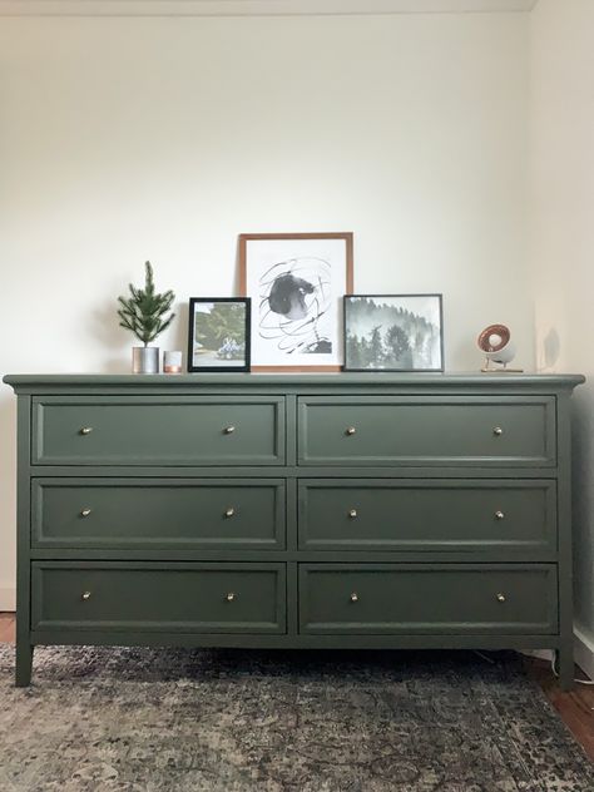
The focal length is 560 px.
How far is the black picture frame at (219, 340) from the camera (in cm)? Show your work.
Endpoints: (219, 297), (219, 372)
True size: about 31.8 cm
Apparent size = 372 - 297 = 75 px
Depth = focal length * true size / apparent size = 560 * 31.8 / 75 = 237.4 cm
